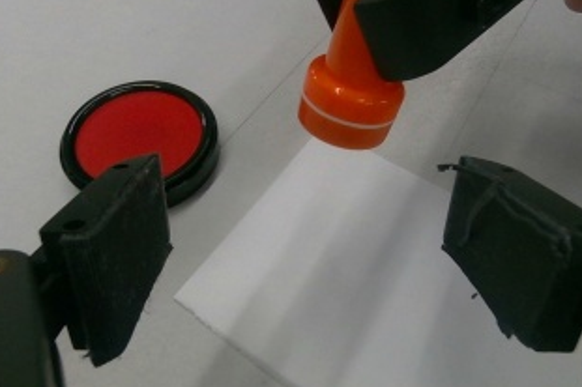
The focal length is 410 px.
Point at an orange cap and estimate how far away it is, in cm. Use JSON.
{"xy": [350, 101], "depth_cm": 9.7}
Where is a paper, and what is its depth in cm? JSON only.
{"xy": [328, 288], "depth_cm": 15.8}
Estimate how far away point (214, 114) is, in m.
0.204
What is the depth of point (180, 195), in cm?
17.3
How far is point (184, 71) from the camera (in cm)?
22.0
